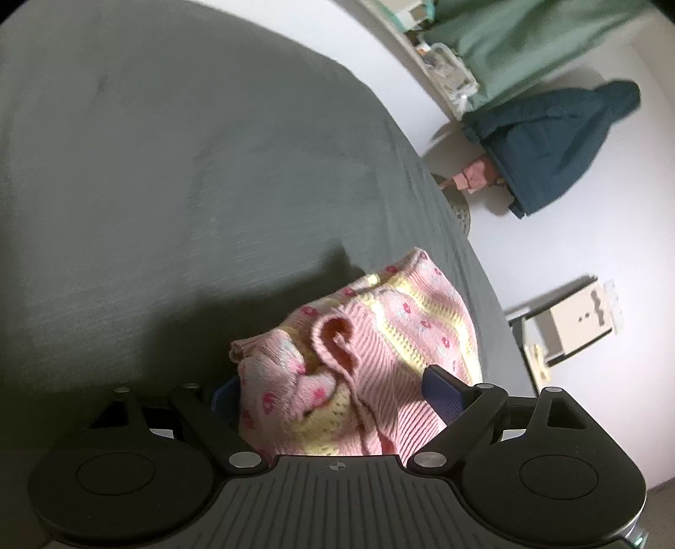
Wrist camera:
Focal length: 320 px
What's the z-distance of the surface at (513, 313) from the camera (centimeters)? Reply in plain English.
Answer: About 159 centimetres from the camera.
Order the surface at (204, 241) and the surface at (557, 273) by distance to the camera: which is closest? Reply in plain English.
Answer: The nearer one is the surface at (204, 241).
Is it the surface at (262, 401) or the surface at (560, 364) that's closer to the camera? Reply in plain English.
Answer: That would be the surface at (262, 401).
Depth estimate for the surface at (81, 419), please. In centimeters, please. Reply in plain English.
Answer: Roughly 8 centimetres.
